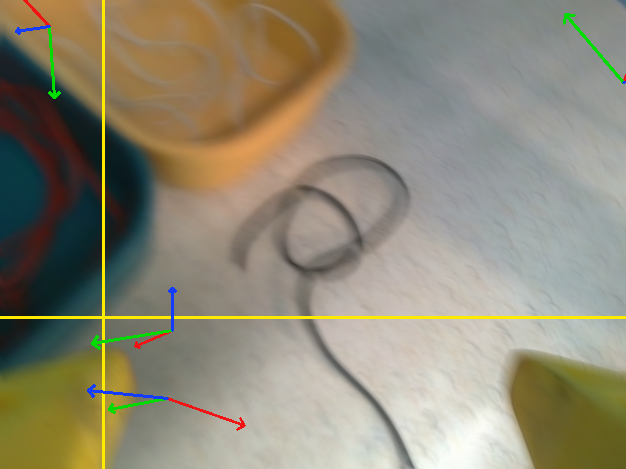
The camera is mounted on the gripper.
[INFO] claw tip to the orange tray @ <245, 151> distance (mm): 140
